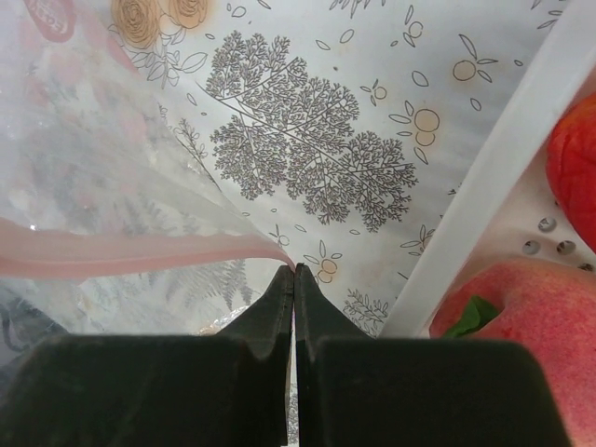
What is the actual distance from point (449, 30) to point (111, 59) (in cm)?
20.1

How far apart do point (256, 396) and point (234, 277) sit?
0.679 feet

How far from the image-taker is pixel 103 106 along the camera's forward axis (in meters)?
0.250

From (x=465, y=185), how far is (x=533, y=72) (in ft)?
0.084

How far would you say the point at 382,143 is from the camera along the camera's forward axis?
0.573ft

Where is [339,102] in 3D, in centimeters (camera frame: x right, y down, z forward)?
(2.0, -6.0, 17.7)

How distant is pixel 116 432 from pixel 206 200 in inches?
8.52

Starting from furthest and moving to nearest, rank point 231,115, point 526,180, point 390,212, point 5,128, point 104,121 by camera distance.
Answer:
point 5,128 > point 104,121 > point 231,115 > point 390,212 > point 526,180

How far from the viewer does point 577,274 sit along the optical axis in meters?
0.120

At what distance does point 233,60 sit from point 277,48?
0.092 ft

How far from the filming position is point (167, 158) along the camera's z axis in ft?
0.789

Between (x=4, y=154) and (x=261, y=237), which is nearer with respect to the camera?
(x=261, y=237)

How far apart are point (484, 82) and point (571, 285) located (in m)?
0.085

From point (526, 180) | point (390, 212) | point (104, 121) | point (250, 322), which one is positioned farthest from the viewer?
point (104, 121)

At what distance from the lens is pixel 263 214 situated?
0.730 feet

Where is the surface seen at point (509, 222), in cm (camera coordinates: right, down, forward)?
(9.0, -0.2, 15.4)

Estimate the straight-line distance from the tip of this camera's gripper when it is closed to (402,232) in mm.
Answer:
68

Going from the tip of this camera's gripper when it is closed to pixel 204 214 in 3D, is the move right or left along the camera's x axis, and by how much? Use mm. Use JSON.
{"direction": "left", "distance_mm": 61}

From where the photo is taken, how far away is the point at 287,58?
181 millimetres

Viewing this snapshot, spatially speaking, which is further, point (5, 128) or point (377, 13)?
point (5, 128)

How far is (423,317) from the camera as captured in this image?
0.100 m

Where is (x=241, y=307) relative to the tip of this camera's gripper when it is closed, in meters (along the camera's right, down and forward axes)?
(-0.039, 0.038, 0.112)

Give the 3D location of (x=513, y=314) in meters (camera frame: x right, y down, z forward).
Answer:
(0.068, 0.028, 0.115)

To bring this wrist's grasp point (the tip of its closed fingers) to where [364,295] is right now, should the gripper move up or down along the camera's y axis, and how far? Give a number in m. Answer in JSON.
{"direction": "down", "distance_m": 0.020}

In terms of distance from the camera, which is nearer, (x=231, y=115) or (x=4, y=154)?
(x=231, y=115)

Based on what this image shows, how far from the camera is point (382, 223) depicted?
0.189 meters

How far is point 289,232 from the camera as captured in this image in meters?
0.218
